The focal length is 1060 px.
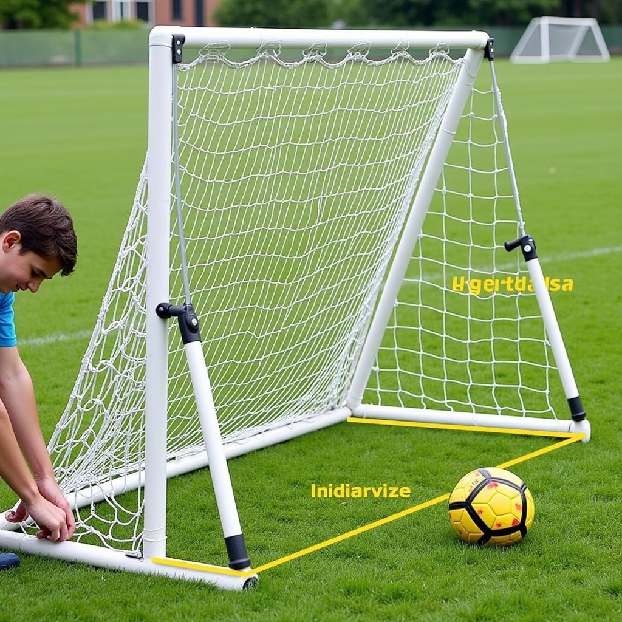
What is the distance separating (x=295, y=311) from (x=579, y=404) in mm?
1640

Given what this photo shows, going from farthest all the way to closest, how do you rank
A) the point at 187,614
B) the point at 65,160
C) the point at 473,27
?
the point at 473,27 → the point at 65,160 → the point at 187,614

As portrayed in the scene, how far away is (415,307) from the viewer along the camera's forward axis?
8.03 meters

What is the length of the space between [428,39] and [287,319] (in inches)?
69.5

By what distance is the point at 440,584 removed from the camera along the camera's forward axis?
363 cm

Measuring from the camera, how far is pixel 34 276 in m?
3.52

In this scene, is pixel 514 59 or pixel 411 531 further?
pixel 514 59

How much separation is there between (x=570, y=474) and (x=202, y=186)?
118 inches

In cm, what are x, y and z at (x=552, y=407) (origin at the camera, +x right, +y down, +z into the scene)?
(131, 52, 572)

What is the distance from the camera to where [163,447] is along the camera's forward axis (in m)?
3.76

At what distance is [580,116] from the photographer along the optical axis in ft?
76.8

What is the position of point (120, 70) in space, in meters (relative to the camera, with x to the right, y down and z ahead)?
(-7.76, -9.80, 43.09)

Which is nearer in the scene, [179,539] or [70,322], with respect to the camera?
[179,539]

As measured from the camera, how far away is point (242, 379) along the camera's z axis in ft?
17.4

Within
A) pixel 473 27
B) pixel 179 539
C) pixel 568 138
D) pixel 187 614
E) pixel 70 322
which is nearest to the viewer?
pixel 187 614

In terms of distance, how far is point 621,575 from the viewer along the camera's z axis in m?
3.68

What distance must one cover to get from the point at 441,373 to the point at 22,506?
3.08 m

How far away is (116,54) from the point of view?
161ft

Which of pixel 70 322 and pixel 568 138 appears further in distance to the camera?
pixel 568 138

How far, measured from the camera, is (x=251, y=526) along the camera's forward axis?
13.8 feet

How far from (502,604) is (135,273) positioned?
6.14 ft

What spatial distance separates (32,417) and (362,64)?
2208 mm

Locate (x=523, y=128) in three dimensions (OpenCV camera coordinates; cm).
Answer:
(418, -359, 2080)
